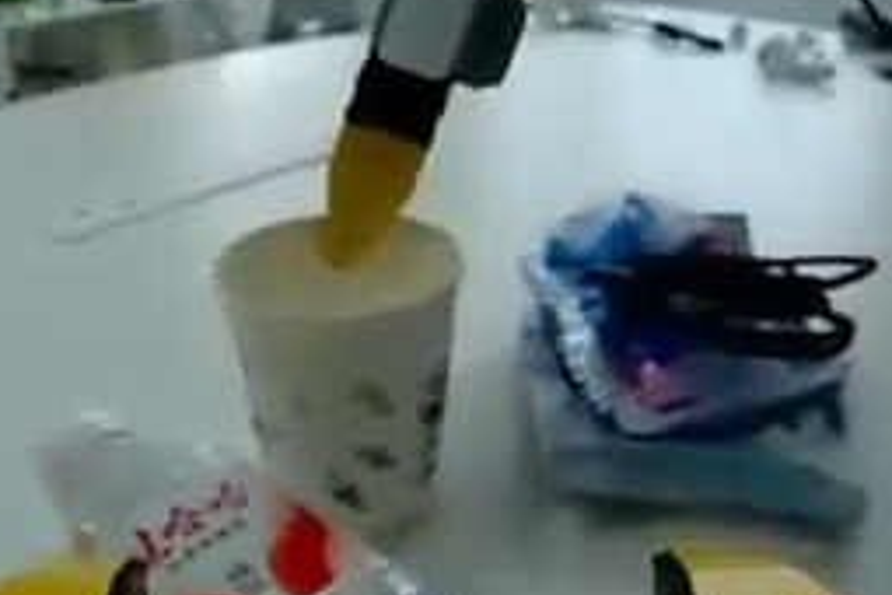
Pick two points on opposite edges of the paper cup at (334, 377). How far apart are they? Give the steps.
Real span ≈ 5.4 cm
Opposite edges: (242, 374), (445, 381)
Span in the image = √((445 − 242)² + (381 − 374)²) = 203 px
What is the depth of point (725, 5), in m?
2.275
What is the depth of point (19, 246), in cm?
44.5
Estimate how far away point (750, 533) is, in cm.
19.7
